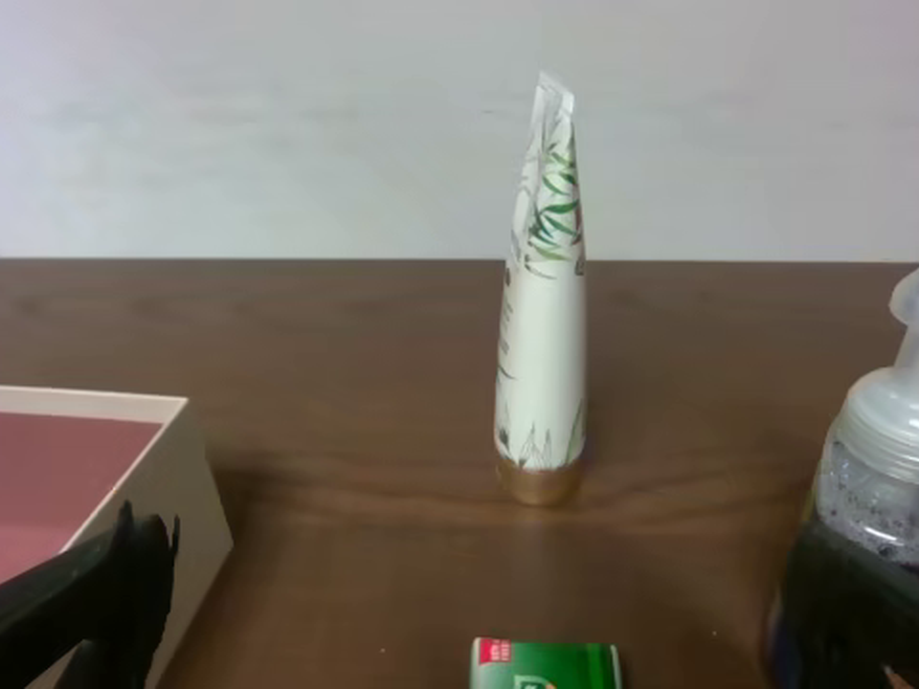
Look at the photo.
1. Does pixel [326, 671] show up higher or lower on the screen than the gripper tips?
In the image, pixel [326, 671] appears lower than the gripper tips.
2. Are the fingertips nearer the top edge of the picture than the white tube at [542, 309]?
No.
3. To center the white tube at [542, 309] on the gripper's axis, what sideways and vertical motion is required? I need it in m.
Move 0.029 m right and 0.030 m down.
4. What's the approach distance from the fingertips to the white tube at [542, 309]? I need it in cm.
Approx. 18.5 cm.
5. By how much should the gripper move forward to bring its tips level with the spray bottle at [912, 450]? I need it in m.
Still 0.087 m.
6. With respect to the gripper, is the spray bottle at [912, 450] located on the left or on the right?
From what I can see, right.
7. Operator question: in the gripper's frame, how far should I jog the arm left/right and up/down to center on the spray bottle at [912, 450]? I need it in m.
Move 0.133 m right and 0.037 m down.
